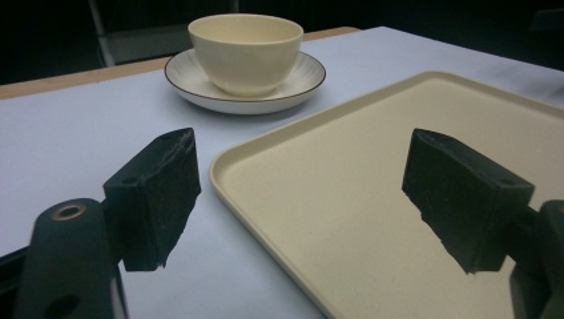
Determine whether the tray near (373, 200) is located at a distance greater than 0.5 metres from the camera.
No.
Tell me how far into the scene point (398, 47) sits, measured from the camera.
0.539 metres.
